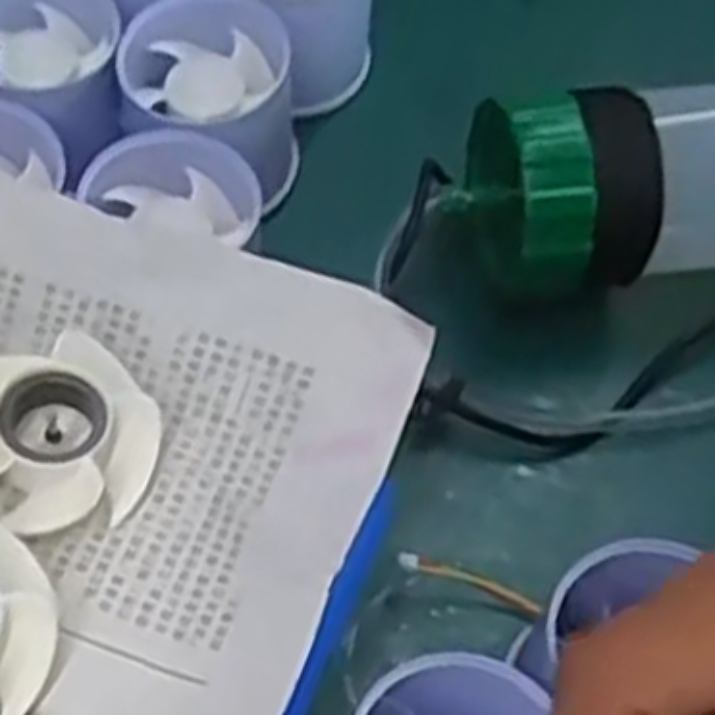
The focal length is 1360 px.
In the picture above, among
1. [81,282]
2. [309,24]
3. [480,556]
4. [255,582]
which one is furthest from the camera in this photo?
[309,24]

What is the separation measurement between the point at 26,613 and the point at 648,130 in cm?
23.4

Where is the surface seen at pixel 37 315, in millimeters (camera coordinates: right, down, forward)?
(-73, -10, 308)

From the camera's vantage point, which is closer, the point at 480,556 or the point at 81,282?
the point at 81,282

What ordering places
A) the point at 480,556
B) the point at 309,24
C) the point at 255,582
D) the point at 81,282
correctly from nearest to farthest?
1. the point at 255,582
2. the point at 81,282
3. the point at 480,556
4. the point at 309,24

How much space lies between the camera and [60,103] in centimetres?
39.5

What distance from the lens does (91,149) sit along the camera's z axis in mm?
397

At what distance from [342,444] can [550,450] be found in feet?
0.404

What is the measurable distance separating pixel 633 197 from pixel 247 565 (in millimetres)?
185

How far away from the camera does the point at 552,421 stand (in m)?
0.407

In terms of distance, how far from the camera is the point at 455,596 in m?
0.377

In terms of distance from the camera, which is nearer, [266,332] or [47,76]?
[266,332]

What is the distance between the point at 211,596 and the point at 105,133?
172mm

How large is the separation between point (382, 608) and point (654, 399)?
0.107 meters

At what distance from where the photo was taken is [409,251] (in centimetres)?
40.8

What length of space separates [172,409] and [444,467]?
0.123m

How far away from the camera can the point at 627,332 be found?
1.389ft

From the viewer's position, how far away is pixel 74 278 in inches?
12.14

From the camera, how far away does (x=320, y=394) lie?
0.299m

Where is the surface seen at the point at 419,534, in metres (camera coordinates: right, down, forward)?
(0.017, 0.051, 0.388)

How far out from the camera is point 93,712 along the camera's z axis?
26.4 cm

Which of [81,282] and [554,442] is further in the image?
[554,442]

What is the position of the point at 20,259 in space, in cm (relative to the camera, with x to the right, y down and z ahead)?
(-7.8, -2.3, 31.1)
